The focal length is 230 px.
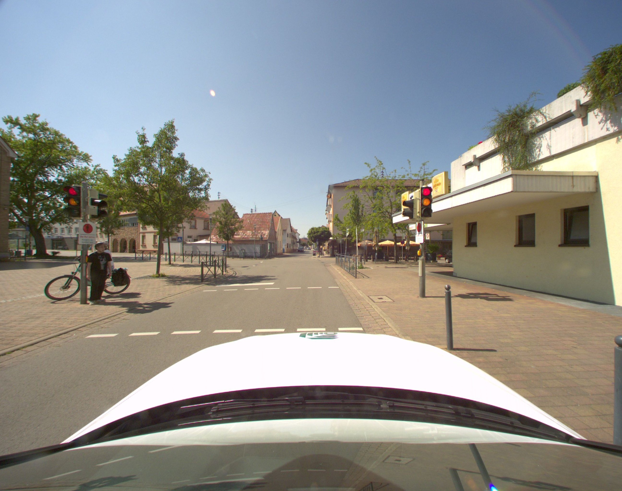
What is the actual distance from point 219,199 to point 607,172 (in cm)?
5216

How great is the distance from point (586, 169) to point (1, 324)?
13.5m

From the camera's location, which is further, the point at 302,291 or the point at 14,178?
the point at 14,178

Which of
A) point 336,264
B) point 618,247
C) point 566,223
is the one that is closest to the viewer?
point 618,247

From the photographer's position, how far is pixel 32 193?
1033 inches

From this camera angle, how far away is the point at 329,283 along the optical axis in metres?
9.17

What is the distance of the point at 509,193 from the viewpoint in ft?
19.6

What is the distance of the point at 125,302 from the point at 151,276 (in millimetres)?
6375

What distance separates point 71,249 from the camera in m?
62.8

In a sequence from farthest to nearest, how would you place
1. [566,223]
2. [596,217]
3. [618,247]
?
[566,223], [596,217], [618,247]

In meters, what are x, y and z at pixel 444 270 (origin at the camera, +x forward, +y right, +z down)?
(13.13, 7.29, 1.45)

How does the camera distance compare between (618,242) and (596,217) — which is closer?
(618,242)

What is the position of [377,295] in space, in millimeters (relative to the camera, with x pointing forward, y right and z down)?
(6669, 1782, 1461)

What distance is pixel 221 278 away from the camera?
12.1 m

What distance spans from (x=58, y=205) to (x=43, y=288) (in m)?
37.6

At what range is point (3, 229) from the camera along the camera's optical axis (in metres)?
21.1

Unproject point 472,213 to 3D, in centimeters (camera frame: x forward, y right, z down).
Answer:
(958, 649, -125)

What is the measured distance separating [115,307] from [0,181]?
28424 millimetres

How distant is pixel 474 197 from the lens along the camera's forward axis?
6.71m

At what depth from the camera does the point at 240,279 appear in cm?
1150

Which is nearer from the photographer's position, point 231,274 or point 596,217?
point 596,217

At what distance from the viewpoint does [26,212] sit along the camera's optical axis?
27.9 meters

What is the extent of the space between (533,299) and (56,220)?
42.2 metres
